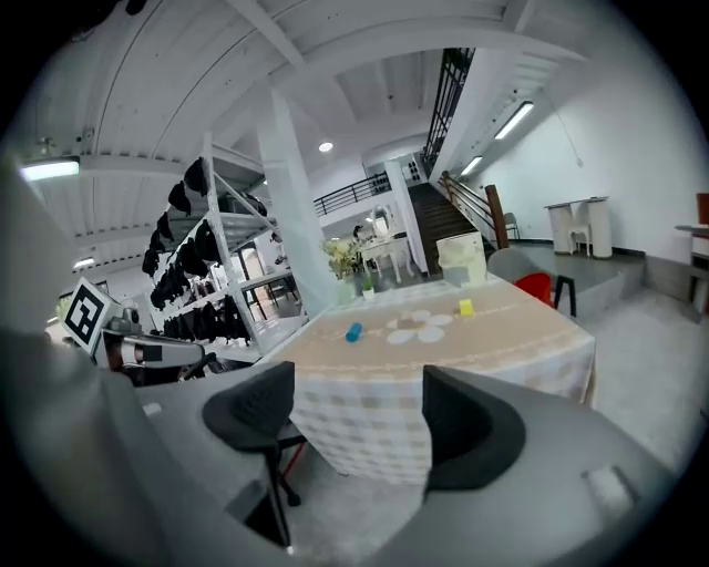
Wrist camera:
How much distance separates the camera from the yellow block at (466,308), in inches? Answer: The camera is 15.0 in from the yellow block at (466,308).
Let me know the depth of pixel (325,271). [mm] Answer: It's about 1169 mm away.
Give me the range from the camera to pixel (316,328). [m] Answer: Depth: 0.611 m.
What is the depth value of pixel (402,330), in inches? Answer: That's 16.5 in.
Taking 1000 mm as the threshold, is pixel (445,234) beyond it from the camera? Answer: yes
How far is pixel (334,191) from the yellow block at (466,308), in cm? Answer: approx 695.1 cm
